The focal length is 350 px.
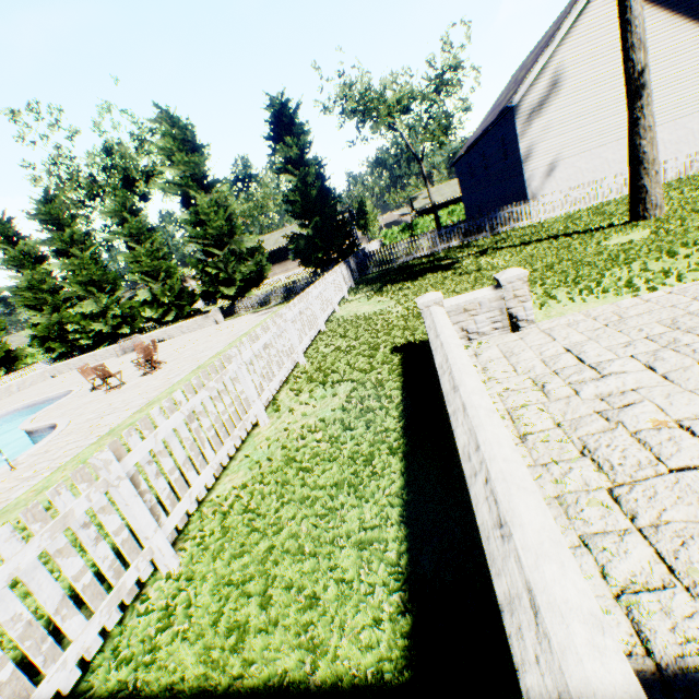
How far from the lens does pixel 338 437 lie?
4.59m

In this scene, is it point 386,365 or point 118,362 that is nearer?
point 386,365

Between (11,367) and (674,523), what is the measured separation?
4128 cm

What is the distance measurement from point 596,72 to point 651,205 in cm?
1199

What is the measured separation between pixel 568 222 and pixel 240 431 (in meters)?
16.3

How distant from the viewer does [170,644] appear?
2631 millimetres

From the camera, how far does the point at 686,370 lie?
11.9 ft

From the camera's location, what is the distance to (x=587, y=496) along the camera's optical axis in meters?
2.65

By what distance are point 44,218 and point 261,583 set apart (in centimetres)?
3116

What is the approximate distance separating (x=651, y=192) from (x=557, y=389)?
10.2 meters

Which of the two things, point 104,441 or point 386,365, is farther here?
point 104,441

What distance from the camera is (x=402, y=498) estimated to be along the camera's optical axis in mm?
3289

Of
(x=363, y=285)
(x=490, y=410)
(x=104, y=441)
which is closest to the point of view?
(x=490, y=410)

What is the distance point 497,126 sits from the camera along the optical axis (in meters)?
20.9

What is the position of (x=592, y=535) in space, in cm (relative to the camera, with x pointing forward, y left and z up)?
(237, -165, -126)

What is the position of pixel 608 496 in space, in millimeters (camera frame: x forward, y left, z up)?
(2596, -1926, -1091)

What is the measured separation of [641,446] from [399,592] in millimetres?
2322

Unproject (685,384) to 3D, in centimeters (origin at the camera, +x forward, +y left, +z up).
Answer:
(343, -329, -35)

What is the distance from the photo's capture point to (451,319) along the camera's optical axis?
19.9ft

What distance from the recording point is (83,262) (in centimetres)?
2473

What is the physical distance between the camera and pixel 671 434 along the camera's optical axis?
2936 millimetres

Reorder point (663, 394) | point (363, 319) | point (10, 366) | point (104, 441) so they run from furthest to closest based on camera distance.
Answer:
1. point (10, 366)
2. point (363, 319)
3. point (104, 441)
4. point (663, 394)

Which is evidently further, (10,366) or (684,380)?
(10,366)
